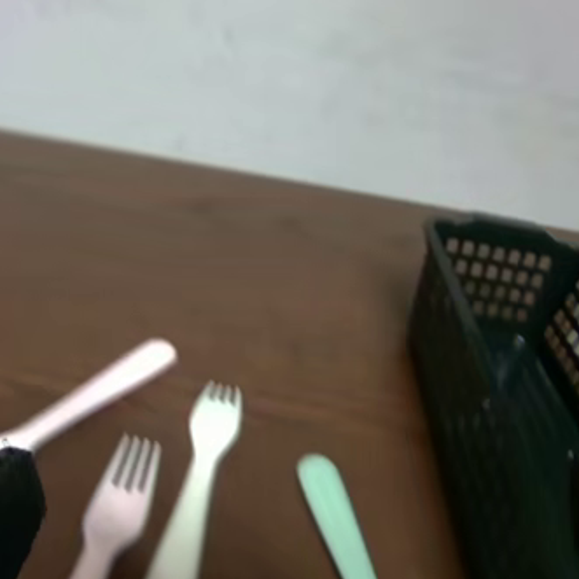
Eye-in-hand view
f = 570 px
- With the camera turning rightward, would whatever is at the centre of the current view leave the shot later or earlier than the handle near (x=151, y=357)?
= later
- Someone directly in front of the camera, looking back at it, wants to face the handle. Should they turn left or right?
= right
